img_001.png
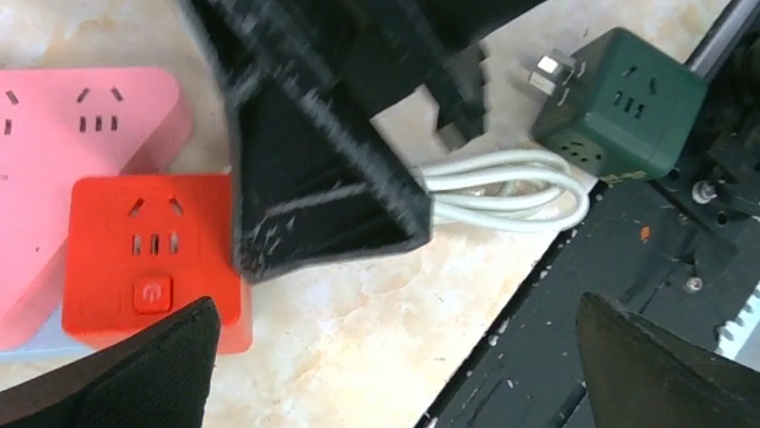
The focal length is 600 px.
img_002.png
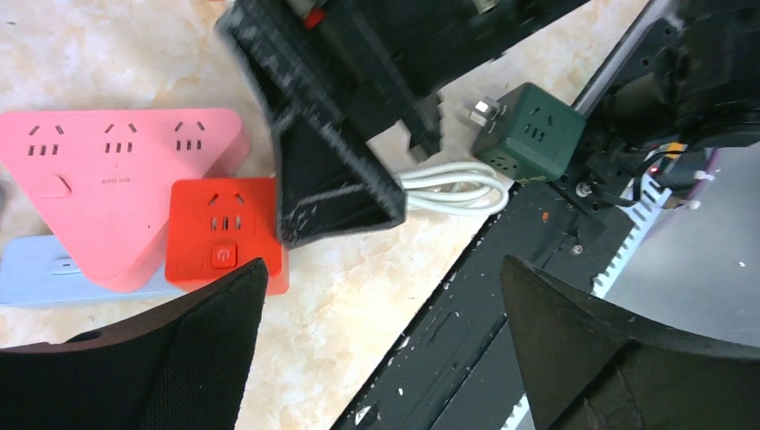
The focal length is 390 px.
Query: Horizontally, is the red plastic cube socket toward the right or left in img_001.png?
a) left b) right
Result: a
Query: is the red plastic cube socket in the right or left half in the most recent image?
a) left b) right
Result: a
